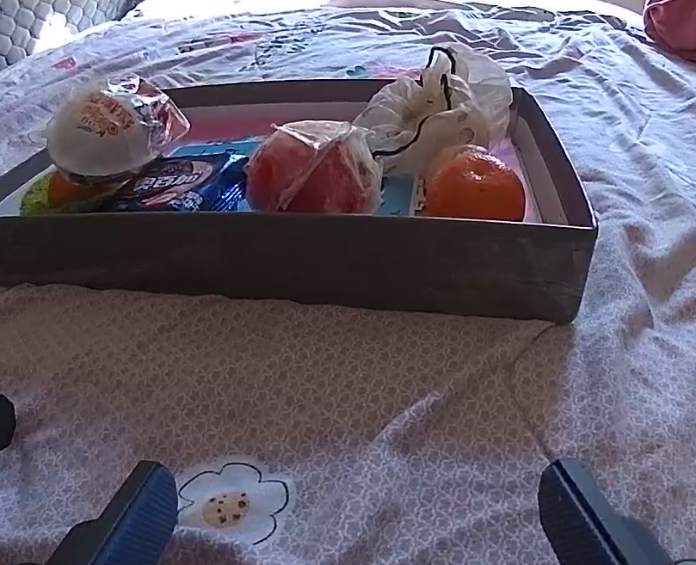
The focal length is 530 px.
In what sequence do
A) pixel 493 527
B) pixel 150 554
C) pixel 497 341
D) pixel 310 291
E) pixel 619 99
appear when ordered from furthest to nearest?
pixel 619 99 > pixel 310 291 > pixel 497 341 > pixel 493 527 > pixel 150 554

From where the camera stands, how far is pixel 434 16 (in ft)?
2.30

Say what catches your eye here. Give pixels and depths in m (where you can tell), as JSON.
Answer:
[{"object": "wrapped red fruit", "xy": [311, 169], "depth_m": 0.186}, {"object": "dark snack packet", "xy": [174, 182], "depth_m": 0.230}, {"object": "wrapped white-and-blue bowl", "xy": [109, 126], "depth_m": 0.206}, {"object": "white bag", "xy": [436, 109]}, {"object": "grey cardboard tray", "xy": [273, 260], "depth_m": 0.194}]

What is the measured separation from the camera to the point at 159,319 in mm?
192

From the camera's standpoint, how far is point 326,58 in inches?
21.58

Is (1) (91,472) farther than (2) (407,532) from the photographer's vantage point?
Yes

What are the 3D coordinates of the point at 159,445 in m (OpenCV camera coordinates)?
(-0.059, 0.050, 0.151)

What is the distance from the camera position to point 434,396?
0.501 ft

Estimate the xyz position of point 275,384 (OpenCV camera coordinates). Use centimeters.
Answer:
(-2.3, 3.3, 16.7)

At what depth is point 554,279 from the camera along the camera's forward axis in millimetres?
178

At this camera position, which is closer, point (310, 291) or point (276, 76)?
point (310, 291)

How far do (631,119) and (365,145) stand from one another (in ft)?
1.09

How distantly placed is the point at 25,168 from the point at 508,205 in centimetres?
28.1

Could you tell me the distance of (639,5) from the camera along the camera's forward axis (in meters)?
2.37

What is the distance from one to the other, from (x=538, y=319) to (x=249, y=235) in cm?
11.1

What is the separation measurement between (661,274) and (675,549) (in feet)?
0.47

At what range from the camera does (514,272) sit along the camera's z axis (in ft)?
0.59

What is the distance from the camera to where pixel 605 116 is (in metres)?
0.39
